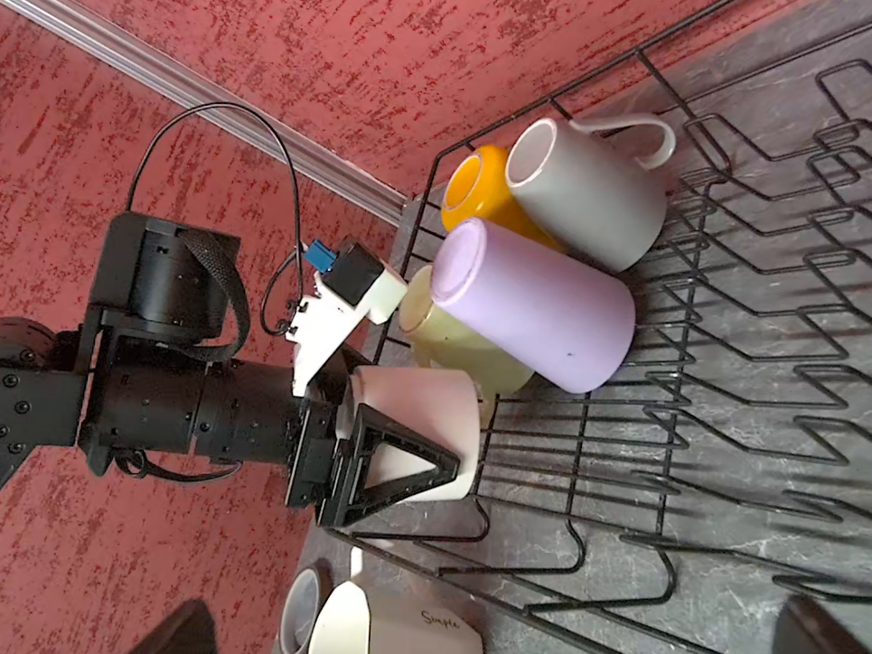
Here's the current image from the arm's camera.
**What's the physical length of the lilac tumbler @ (552, 309) in meters?**
Roughly 0.143 m at its longest.

**What's the length of the vector from the white mug @ (588, 192) to the lilac tumbler @ (552, 309) in meters?**
Roughly 0.082 m.

**The yellow mug @ (480, 196) or the white mug @ (588, 192): which one is farther away from the camera?**
Looks like the yellow mug.

**What's the range from the camera to the lilac tumbler @ (552, 309) in meters?**
About 0.393 m from the camera.

**Does the lilac tumbler @ (552, 309) fit in 0.03 m of space side to side? Write 1 for yes and 0 for no.**
0

